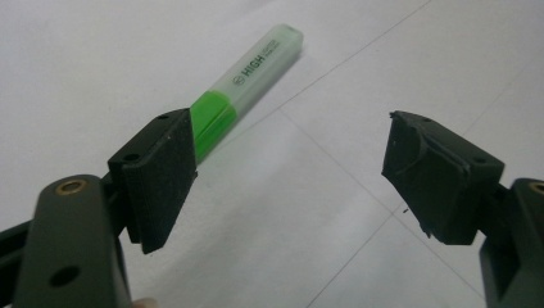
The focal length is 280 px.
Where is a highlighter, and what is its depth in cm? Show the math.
Pixel: (248, 82)
Edges: (223, 74), (254, 103)
Size in pixels = √((254 − 223)² + (103 − 74)²) = 42 px
Actual size ≈ 2.6 cm
Depth = focal length × actual size / size in pixels = 280 × 2.6 / 42 = 17.3 cm
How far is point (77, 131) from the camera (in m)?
0.164
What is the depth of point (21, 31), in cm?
20.1
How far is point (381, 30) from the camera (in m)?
0.218
